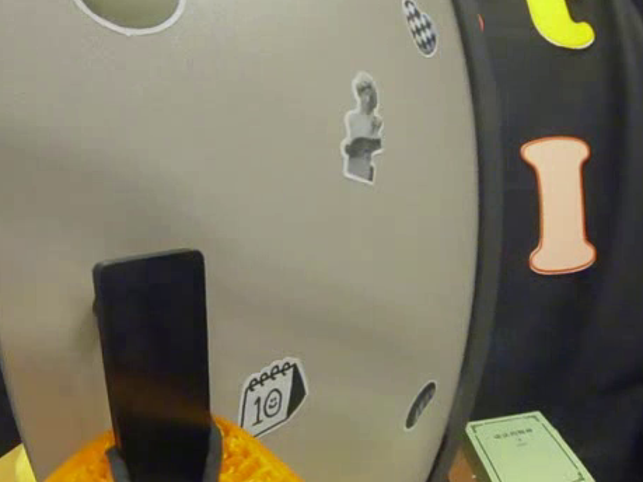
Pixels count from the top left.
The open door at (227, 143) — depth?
15.0 cm
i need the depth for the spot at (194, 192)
14.0 cm
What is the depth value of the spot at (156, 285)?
10.9 cm
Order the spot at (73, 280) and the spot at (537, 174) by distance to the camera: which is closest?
the spot at (73, 280)
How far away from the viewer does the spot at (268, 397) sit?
18.2 cm
